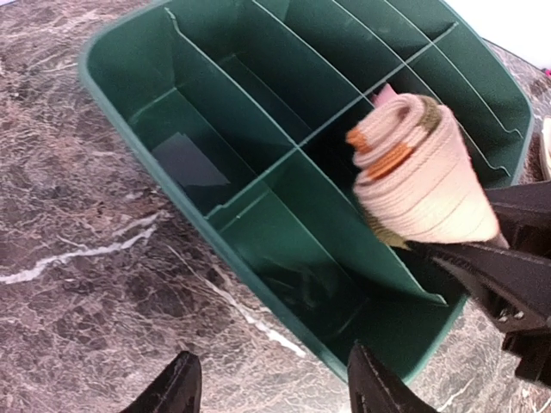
How much distance separates the camera from point x=226, y=119, in mm? A rough figure will do. Digits only.
182

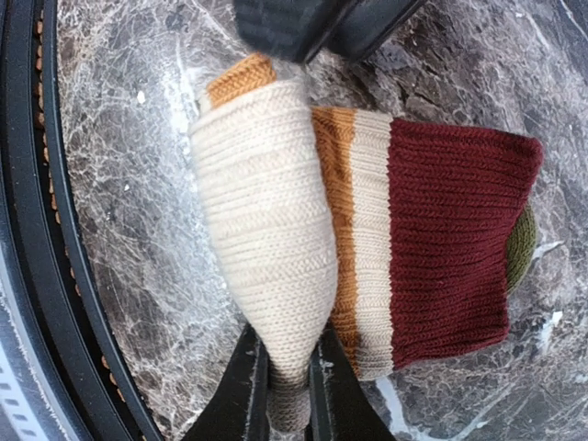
How much distance separates the camera from point x=132, y=50, in mm? A rough figure will do. Digits only.
102

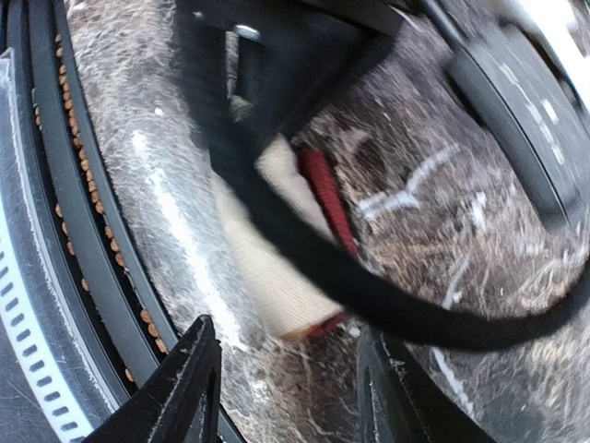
How much distance separates the camera from point x=374, y=48, in mm? A rough figure will do. Digits only.
93

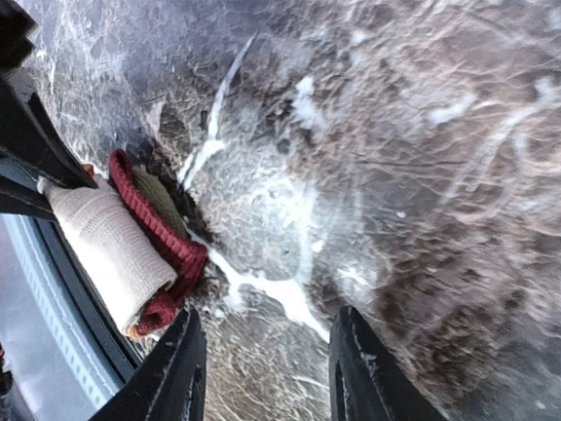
How much distance separates the camera from point x=191, y=159, in mm? A rough figure will do. Digits only.
138

